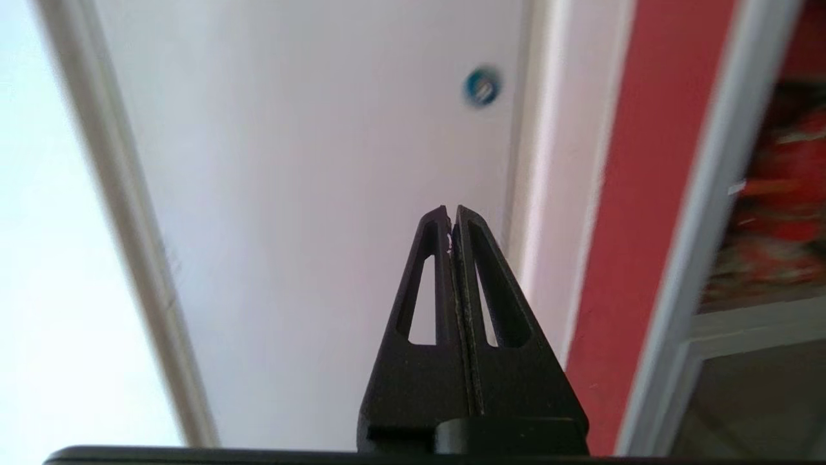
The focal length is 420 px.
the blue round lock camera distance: 57.7 cm
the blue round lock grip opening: 5.4 cm
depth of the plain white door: 57.1 cm
